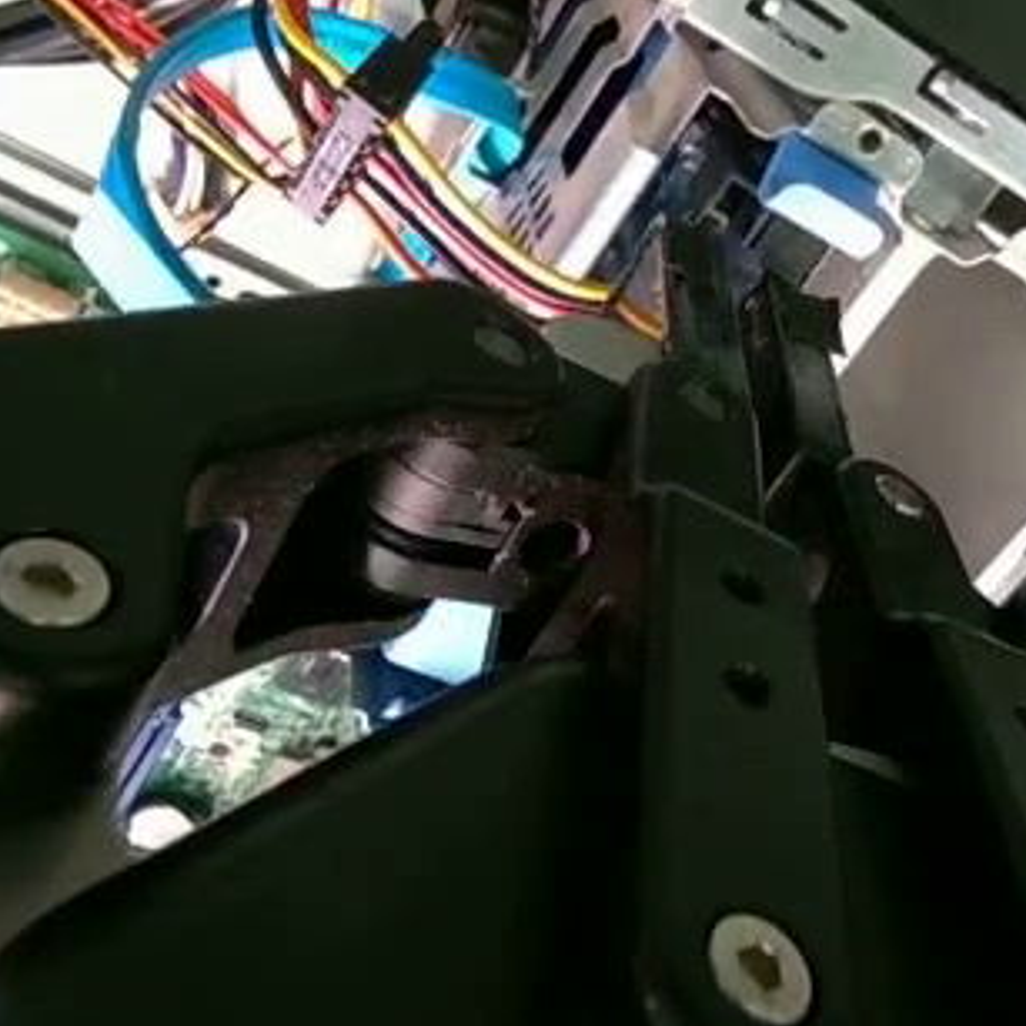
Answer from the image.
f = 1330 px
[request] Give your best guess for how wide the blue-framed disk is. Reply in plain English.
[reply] The blue-framed disk: about 1.1 cm.
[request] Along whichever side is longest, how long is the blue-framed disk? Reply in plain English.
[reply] Around 1.9 cm, longest side.
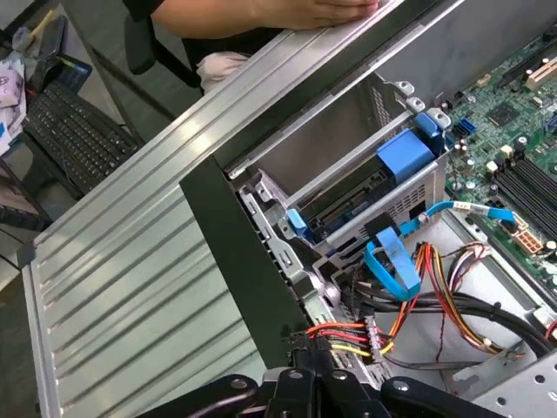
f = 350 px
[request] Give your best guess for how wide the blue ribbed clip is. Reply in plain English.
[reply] The blue ribbed clip: about 2.7 cm.
